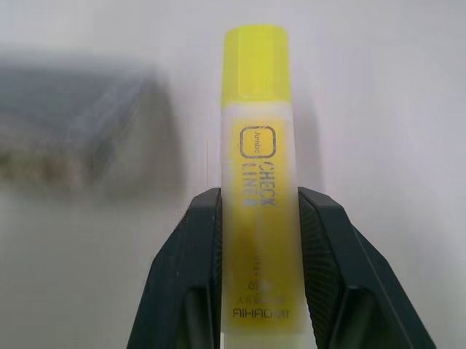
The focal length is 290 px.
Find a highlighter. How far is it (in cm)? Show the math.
Pixel: (256, 182)
Edge pixels: (221, 187), (296, 186)
Apparent size = √((296 - 221)² + (187 - 186)²) = 75 px
Physical size ≈ 2.3 cm
Distance = focal length × physical size / apparent size = 290 × 2.3 / 75 = 8.9 cm
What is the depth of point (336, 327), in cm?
6.2
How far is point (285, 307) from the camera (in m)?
0.08
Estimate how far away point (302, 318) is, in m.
0.08
